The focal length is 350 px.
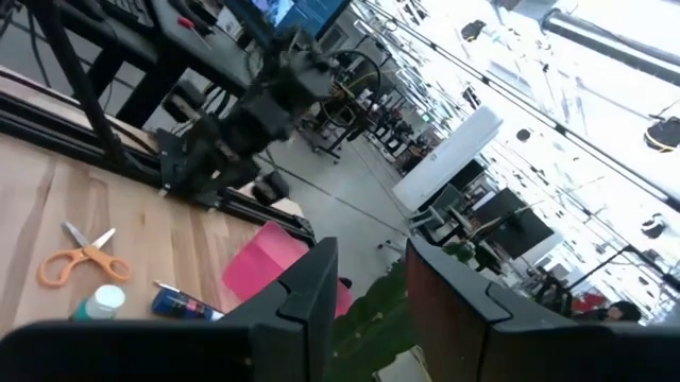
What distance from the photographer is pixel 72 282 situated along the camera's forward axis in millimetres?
419

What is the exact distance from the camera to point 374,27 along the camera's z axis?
17.987 ft

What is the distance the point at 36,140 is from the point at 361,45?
558.4 centimetres

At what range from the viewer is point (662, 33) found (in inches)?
115.81

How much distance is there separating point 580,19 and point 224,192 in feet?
13.072

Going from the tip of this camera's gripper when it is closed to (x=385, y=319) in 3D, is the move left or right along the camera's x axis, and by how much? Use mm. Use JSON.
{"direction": "right", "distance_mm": 32}

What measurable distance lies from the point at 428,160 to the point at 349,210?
1.685m

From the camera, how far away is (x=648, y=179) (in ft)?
11.395

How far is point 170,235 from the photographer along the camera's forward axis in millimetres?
598

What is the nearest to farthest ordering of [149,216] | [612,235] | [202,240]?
[149,216] < [202,240] < [612,235]

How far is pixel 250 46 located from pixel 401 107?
4.374m

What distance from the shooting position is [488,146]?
5151 millimetres

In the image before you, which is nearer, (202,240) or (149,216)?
(149,216)

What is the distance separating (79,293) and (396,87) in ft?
18.327

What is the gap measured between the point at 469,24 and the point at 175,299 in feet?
18.022

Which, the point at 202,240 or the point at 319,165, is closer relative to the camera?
the point at 202,240

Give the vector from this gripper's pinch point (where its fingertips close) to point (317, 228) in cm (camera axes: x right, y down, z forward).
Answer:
(-22.7, 33.2, 322.7)

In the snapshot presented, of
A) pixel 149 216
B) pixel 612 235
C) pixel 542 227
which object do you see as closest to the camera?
pixel 149 216

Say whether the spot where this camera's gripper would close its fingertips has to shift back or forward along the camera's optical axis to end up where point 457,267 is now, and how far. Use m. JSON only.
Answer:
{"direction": "back", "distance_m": 0.028}

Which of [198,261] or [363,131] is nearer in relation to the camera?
[198,261]

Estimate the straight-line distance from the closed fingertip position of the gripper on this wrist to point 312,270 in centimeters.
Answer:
3.4

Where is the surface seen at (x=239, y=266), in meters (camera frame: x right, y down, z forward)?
(-0.175, 0.130, 0.602)

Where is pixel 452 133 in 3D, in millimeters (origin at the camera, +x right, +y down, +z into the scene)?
(1722, -908, 5283)

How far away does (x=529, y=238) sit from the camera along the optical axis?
311.5 centimetres

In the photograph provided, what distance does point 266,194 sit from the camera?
0.462m

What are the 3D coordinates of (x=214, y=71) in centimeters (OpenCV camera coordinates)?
(-38.2, -36.8, 104.6)

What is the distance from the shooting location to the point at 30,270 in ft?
1.296
